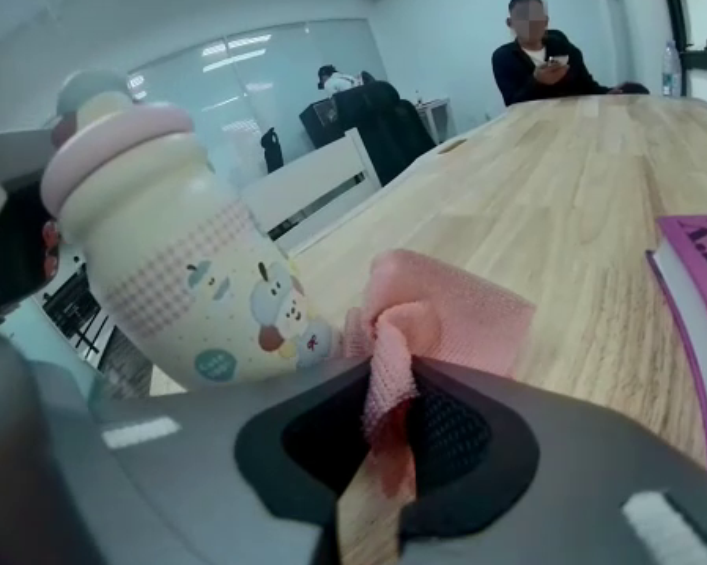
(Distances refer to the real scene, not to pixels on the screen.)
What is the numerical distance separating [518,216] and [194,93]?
301.7 cm

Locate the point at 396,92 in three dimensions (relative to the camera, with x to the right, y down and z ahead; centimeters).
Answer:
(17.9, -92.1, 90.8)

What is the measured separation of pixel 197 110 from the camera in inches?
73.30

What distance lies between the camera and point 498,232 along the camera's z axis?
0.617 ft

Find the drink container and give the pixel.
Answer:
(186,266)

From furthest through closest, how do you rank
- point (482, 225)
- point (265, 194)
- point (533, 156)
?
point (265, 194) → point (533, 156) → point (482, 225)

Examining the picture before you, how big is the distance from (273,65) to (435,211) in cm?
314.3

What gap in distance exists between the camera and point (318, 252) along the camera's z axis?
1.046 feet

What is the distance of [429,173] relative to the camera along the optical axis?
38.0cm

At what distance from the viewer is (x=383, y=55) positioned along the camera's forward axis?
2632 mm

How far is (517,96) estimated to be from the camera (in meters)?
0.69

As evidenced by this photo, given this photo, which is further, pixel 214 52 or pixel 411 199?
pixel 214 52

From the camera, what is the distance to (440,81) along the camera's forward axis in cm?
238.1

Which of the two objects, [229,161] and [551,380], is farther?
[229,161]

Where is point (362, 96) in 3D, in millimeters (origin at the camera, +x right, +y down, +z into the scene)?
(15, -845, 884)

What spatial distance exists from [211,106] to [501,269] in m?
2.98

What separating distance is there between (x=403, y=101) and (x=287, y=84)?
2168 millimetres

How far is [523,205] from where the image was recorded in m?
0.20

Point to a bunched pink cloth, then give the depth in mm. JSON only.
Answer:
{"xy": [438, 307], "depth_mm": 112}
